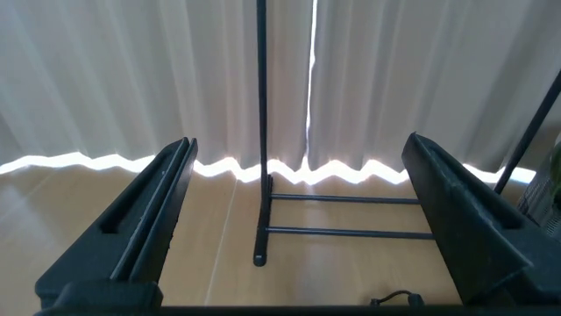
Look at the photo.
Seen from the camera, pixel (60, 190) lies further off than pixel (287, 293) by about 32.4 cm.
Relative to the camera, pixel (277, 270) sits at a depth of 83.2 cm.
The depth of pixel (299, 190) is 111.1 cm.
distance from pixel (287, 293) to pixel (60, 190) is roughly 95.7 cm
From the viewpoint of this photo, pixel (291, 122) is 107.4 cm away.
